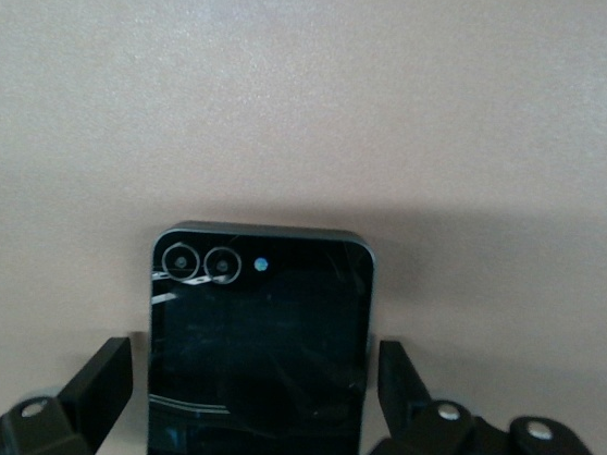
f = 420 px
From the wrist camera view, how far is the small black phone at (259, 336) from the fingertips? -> 32 millimetres
